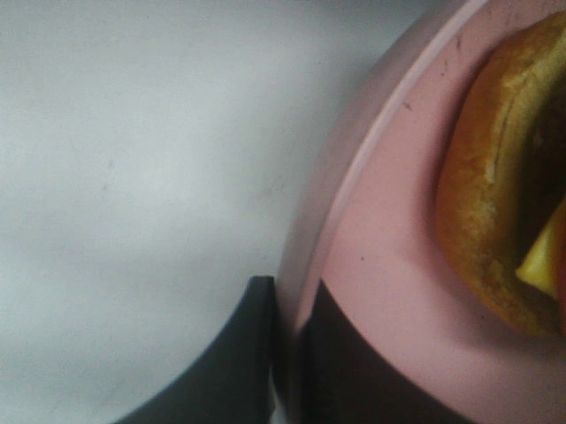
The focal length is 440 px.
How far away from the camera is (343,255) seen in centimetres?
11.0

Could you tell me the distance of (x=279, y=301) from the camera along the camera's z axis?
9.9 cm

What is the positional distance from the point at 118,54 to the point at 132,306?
0.374 feet

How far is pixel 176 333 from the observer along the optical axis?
22.4 cm

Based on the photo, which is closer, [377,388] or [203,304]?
[377,388]

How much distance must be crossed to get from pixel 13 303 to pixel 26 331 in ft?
0.047

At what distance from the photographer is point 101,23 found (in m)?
0.177

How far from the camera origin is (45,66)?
0.172 metres

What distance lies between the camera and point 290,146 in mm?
228

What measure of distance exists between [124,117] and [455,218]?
13.9 cm

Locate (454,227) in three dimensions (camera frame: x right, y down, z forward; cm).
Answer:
(4.6, 0.9, 11.9)

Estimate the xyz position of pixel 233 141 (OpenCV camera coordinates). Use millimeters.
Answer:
(-24, -26, 213)

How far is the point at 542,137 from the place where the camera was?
0.112 metres

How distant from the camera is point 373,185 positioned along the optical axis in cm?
11.1

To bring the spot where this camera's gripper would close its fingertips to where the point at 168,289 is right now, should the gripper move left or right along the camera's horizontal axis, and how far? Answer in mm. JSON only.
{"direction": "left", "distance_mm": 56}

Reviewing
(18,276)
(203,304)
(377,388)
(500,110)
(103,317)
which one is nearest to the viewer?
(377,388)

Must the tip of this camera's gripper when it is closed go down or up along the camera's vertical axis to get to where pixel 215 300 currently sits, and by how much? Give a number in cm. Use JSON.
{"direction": "down", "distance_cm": 2.4}

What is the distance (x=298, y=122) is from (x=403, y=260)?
0.121m

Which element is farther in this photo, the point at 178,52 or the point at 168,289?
the point at 168,289

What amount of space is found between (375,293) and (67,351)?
0.154 m

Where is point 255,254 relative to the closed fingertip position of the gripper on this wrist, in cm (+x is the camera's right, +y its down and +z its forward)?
(-1.5, 0.1, 11.4)

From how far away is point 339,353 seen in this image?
0.079 m

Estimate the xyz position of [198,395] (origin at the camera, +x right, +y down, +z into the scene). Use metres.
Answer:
(-0.013, 0.030, 0.066)

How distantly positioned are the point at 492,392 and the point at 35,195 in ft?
0.596

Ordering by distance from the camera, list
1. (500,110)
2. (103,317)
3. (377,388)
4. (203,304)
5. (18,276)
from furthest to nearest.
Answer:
(203,304) → (103,317) → (18,276) → (500,110) → (377,388)

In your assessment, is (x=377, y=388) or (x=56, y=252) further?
(x=56, y=252)

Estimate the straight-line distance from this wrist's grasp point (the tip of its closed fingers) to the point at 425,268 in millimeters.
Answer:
42
